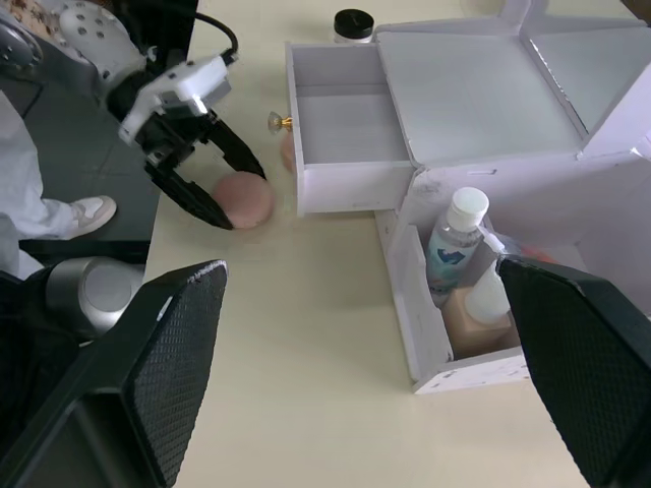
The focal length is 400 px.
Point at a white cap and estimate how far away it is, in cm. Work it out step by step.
Location: (469, 207)
Edges: (460, 231), (475, 188)
Size in pixels = √((475 - 460)² + (231 - 188)²) = 46 px
True size ≈ 2.9 cm
Distance = focal length × true size / size in pixels = 400 × 2.9 / 46 = 25.2 cm
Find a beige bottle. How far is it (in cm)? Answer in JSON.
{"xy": [475, 312], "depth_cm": 24.7}
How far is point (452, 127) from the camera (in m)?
0.276
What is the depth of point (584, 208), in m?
0.321
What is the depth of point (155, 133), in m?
0.290
